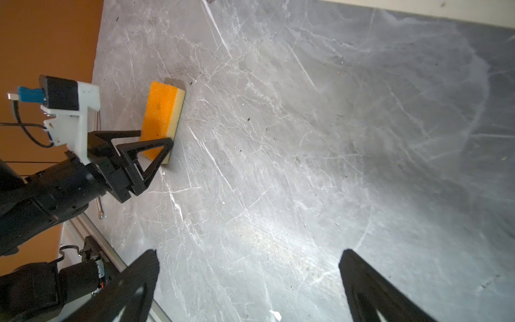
Laterally, the orange-topped rectangular foam sponge lies away from the gripper tips by 13.1 cm to the left.
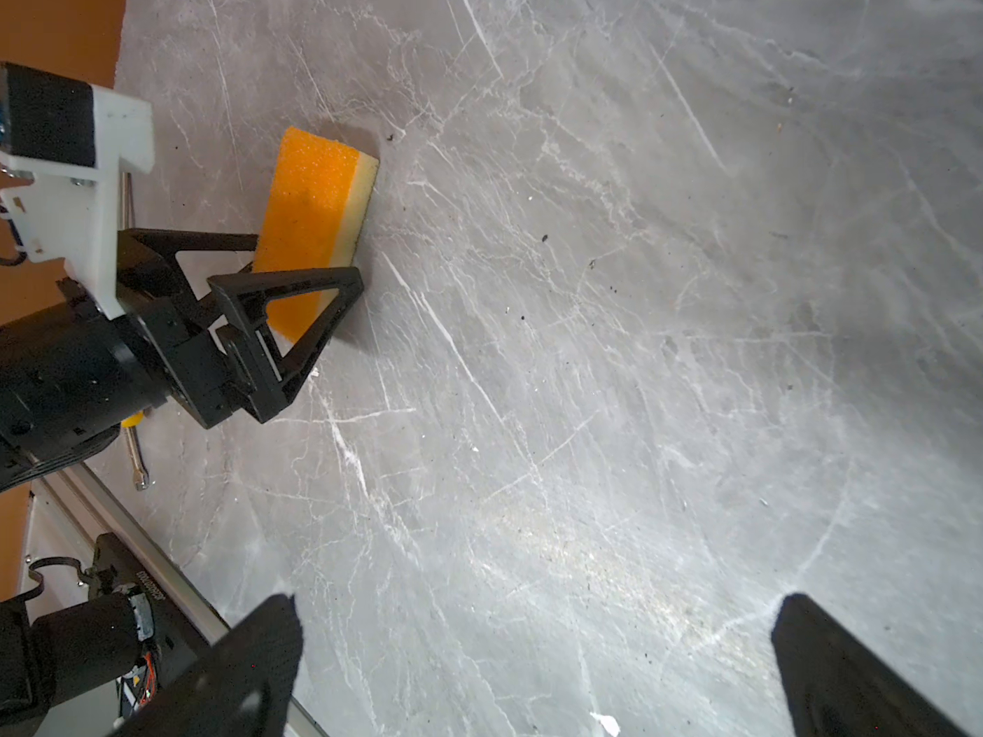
Laterally, the orange-topped rectangular foam sponge lies away from the gripper tips by 12.8 cm to the left.
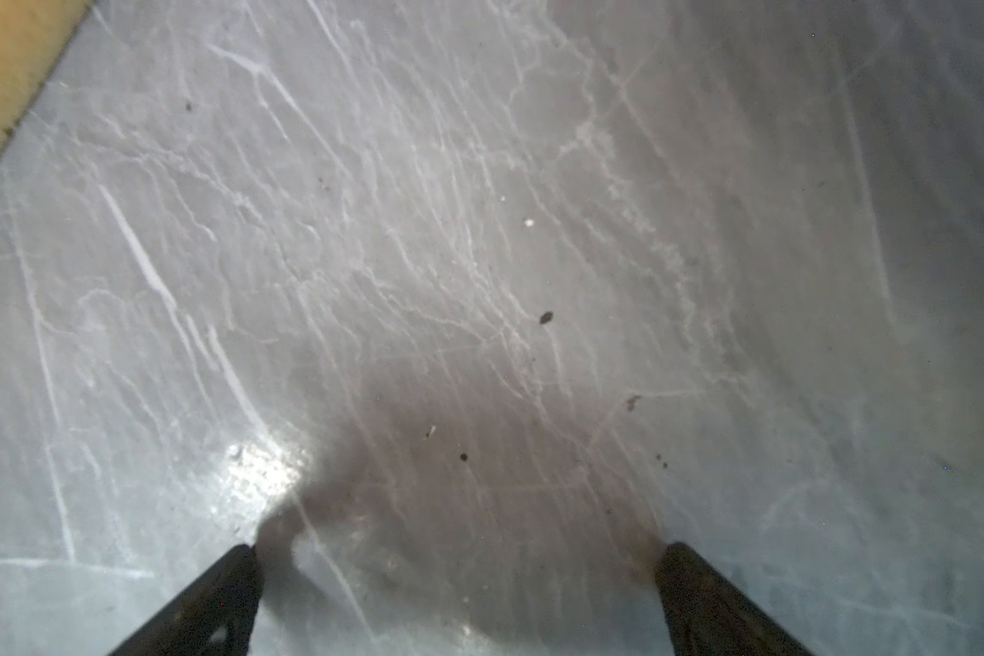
Laterally, the orange-topped rectangular foam sponge lies away from the gripper tips by 9.7 cm to the left.
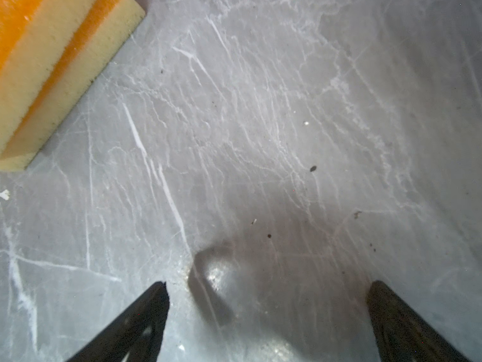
Laterally, the orange-topped rectangular foam sponge at (x=115, y=16) lies away from the gripper tips by 8.0 cm to the left.
